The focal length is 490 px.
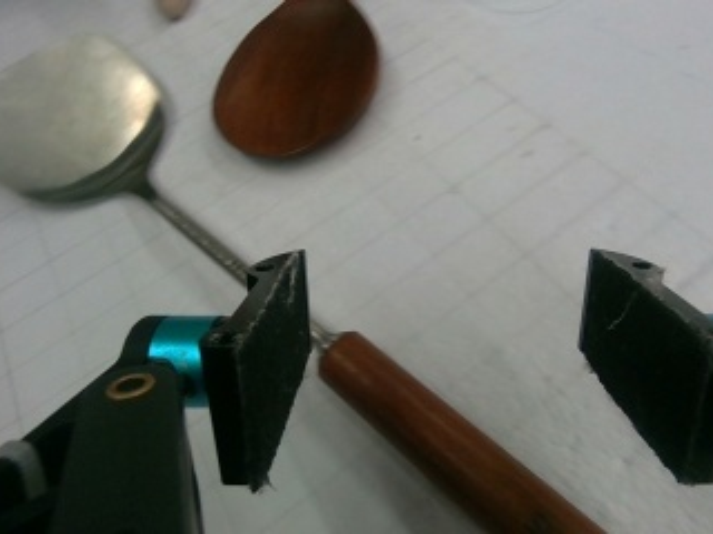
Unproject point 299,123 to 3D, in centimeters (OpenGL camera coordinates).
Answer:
(-2.3, 5.9, -20.0)

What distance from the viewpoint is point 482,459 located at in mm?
113

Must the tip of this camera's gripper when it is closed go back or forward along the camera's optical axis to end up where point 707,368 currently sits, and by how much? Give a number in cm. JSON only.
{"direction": "back", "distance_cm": 4.9}

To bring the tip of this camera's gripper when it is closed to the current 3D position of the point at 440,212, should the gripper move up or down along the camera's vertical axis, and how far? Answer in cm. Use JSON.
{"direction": "up", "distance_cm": 2.6}

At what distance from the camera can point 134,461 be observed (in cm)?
5.5

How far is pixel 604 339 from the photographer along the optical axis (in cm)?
8.9

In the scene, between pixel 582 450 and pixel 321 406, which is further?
pixel 321 406

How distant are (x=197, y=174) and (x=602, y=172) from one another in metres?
0.161

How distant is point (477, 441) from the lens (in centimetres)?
11.6

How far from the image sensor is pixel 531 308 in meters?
0.148

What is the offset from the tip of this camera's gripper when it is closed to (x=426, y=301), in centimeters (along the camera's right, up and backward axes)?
(0.5, -0.5, -4.6)

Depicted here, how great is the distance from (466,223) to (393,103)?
0.071m

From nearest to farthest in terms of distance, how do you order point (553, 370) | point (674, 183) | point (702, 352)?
point (702, 352), point (553, 370), point (674, 183)

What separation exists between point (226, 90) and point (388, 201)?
93 millimetres

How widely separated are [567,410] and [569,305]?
0.107 feet

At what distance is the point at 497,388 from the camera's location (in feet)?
0.453

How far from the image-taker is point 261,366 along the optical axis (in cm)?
7.7

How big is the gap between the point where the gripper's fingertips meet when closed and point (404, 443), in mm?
40

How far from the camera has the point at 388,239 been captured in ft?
0.567

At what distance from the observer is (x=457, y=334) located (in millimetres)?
149

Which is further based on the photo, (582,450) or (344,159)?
(344,159)

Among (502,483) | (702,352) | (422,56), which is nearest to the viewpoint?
(702,352)

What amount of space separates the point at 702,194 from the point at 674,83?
5.6 centimetres

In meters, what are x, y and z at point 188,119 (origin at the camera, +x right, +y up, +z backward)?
(-0.077, 0.069, -0.231)

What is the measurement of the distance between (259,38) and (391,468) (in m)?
0.191

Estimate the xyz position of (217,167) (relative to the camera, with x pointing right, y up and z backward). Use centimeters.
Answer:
(-5.8, 4.2, -21.0)

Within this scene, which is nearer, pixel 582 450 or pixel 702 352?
pixel 702 352
